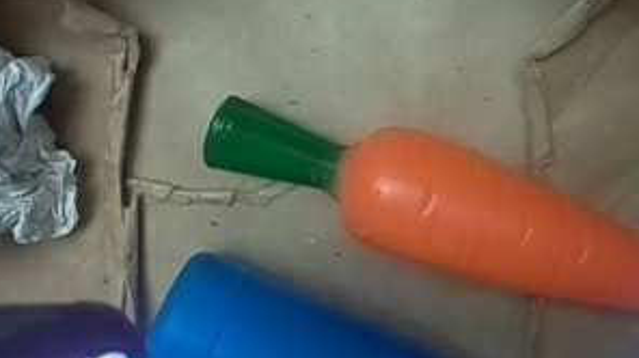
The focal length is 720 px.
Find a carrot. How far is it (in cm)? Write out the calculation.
Pixel: (424, 199)
Edges: (445, 271), (489, 161)
Span in pixels = sqrt((489 - 445)^2 + (271 - 161)^2) = 118 px
Actual span: about 2.7 cm
Depth = focal length * actual span / span in pixels = 720 * 2.7 / 118 = 16.5 cm
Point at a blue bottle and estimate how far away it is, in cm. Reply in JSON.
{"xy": [247, 350], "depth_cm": 15.6}
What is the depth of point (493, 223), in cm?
15.8
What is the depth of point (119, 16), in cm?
17.6
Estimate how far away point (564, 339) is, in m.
0.18
